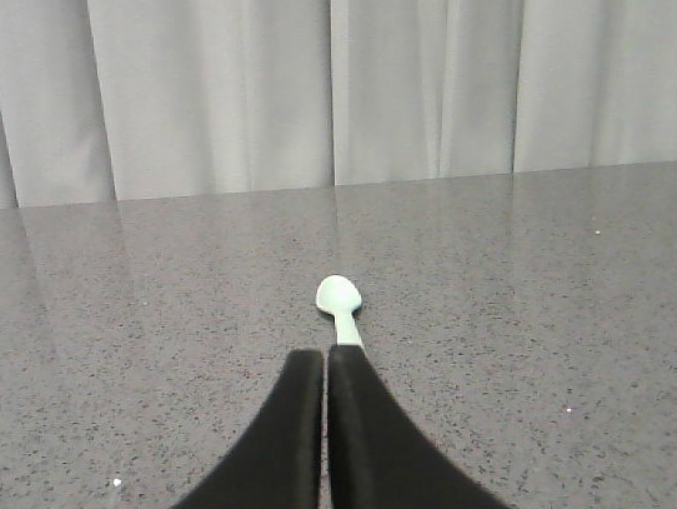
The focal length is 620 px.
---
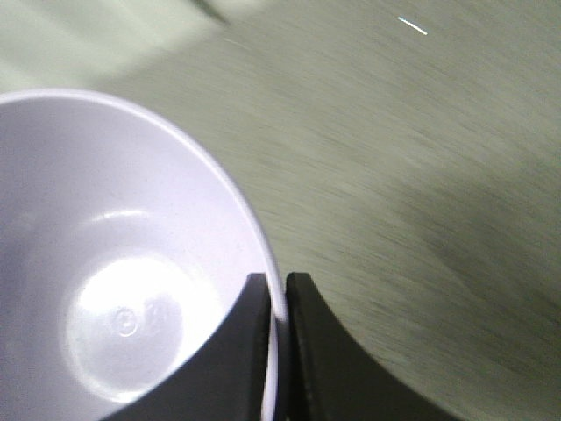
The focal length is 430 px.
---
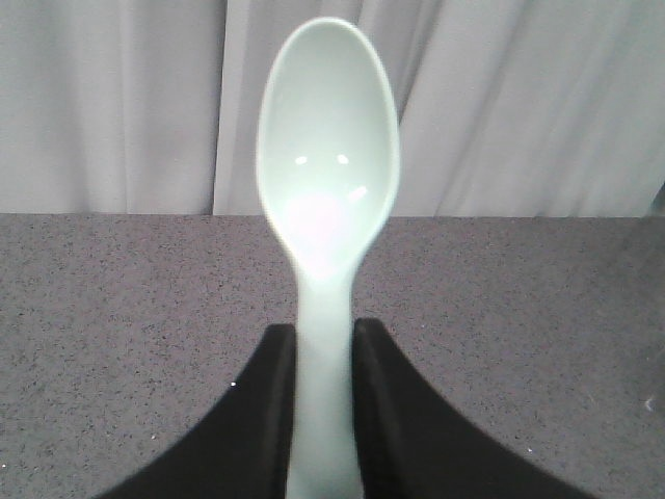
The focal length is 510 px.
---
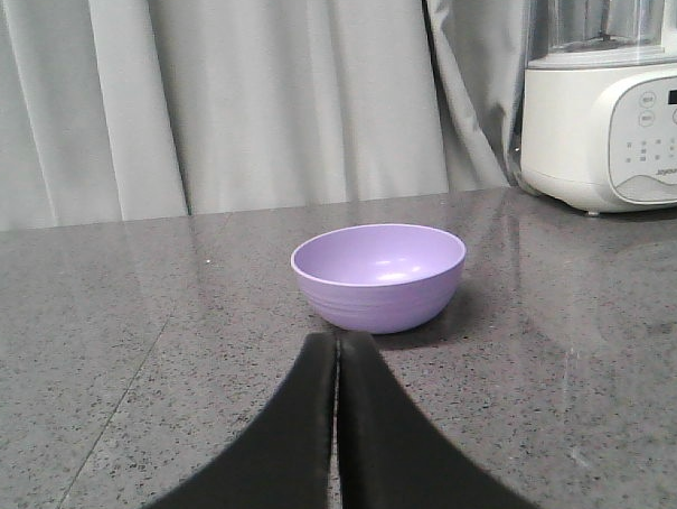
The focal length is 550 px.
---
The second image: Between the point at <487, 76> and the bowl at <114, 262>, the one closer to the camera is the bowl at <114, 262>.
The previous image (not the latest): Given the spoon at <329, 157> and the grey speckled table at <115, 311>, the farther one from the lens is the grey speckled table.
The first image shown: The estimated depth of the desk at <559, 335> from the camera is 40 cm.
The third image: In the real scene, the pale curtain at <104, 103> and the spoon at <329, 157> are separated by 50 cm, point to point.
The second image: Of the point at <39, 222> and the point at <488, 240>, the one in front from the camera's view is the point at <39, 222>.
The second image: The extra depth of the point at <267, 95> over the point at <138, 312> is 27 cm.
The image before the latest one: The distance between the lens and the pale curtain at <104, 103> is 56 cm.
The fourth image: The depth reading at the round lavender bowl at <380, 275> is 48 cm.
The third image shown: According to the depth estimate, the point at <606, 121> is 73 cm from the camera.
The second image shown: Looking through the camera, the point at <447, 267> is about 27 cm away.
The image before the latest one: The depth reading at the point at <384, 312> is 60 cm.
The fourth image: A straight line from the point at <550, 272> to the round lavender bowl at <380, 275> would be 16 cm long.
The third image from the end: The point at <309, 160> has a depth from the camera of 37 cm.
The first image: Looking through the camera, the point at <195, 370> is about 38 cm away.
